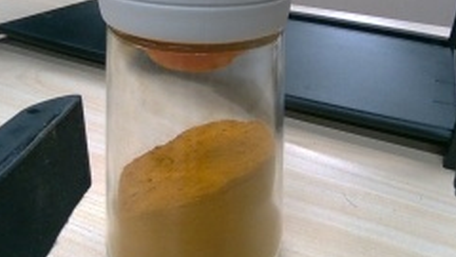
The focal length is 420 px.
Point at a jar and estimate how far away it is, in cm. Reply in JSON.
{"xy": [196, 94], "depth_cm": 11.5}
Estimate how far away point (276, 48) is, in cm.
12.5
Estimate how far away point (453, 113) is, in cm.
28.2
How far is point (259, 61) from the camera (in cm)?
12.0
